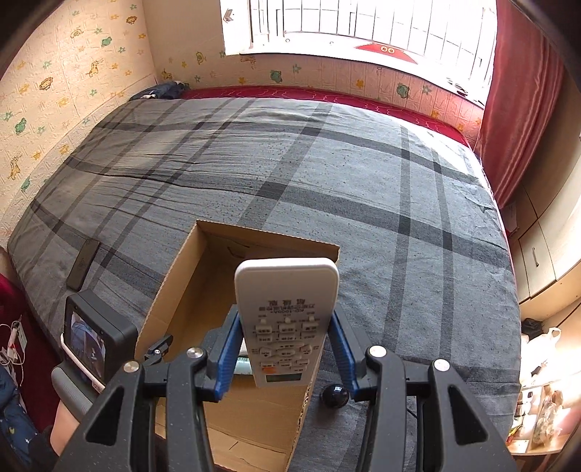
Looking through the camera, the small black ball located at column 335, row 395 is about 24.9 cm away.
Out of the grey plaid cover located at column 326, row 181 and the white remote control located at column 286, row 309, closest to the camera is the white remote control.
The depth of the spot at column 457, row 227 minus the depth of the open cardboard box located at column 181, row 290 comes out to 14.1 cm.
